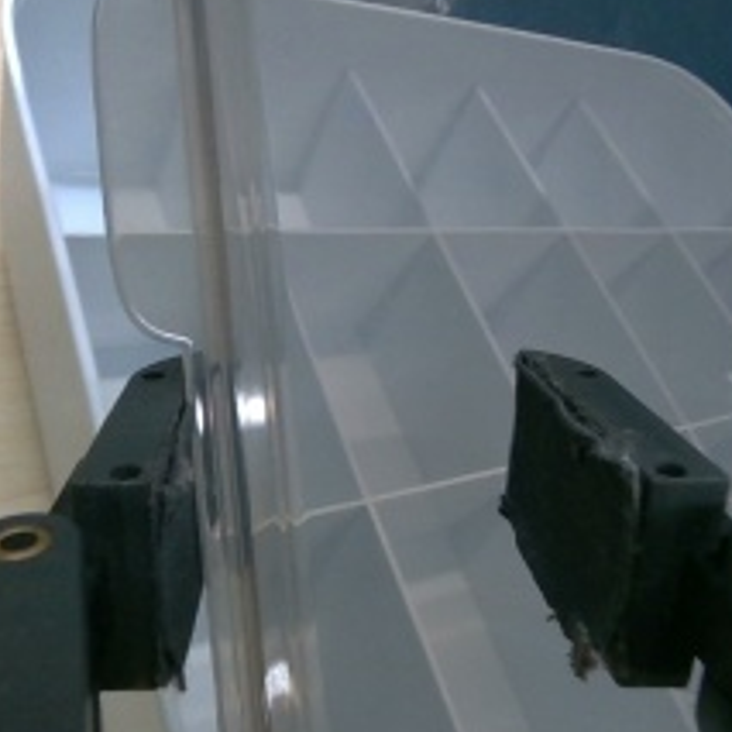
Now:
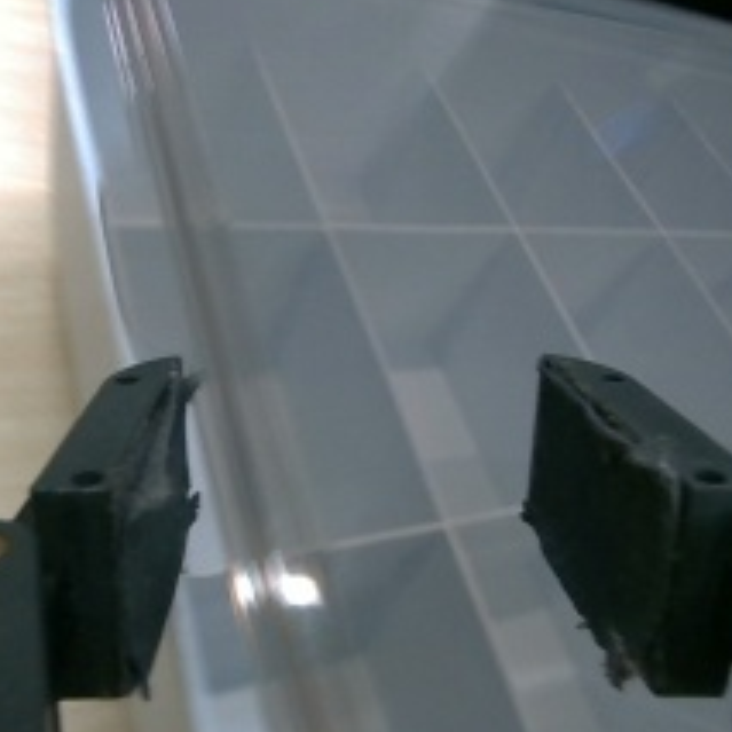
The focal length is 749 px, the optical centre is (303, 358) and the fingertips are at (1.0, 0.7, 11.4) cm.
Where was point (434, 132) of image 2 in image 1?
[363, 142]
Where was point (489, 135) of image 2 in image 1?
[412, 143]
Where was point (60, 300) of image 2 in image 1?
[9, 291]
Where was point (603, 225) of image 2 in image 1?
[513, 224]
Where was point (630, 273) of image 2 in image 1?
[536, 269]
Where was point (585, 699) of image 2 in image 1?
[495, 654]
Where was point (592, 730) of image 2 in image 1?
[496, 672]
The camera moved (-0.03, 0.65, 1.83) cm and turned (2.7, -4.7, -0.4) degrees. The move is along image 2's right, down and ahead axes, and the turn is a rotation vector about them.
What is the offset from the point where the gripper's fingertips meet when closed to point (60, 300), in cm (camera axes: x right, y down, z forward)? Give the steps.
Same point in image 1: (9, 291)
Lens distortion: small
Without the rotation = (9, 291) rotated by (-2.7, 4.7, 0.4) degrees = (79, 326)
Parallax in y = 326 - 300 = 26 px
Pixels from centre = 326 - 358 = -32 px
Depth = (focal length * move down - pixels from centre * move ahead) / parallax = (749 * 0.65 - (-32) * 1.83) / 26 = (486.85 - (-58.56)) / 26 = 545.41 / 26 = 21.0 cm
Right of the camera = (x - centre x) * depth / focal length = (60 - 303) * 21.0 / 749 = -6.8 cm
Down from the camera = (y - centre y) * depth / focal length = (300 - 358) * 21.0 / 749 = -1.6 cm
From the fingertips = (right, down, depth) - fingertips = (-6.8, -1.6, 21.0) - (1.0, 0.7, 11.4) = (-7.8, -2.3, 9.6) cm
If I closed now, would that point be between the fingertips? no
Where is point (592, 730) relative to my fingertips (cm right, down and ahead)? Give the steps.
Same point in image 1: (496, 672)
Lens distortion: small, but the point shifts too little to triangulate reliably
Depth: about 19.3 cm
Right of the camera = (x - centre x) * depth / focal length = (592 - 303) * 19.3 / 749 = 7.4 cm
Down from the camera = (y - centre y) * depth / focal length = (730 - 358) * 19.3 / 749 = 9.6 cm
From the fingertips = (right, down, depth) - fingertips = (7.4, 9.6, 19.3) - (1.0, 0.7, 11.4) = (6.4, 8.9, 7.9) cm
If I closed now, would that point be between the fingertips? no
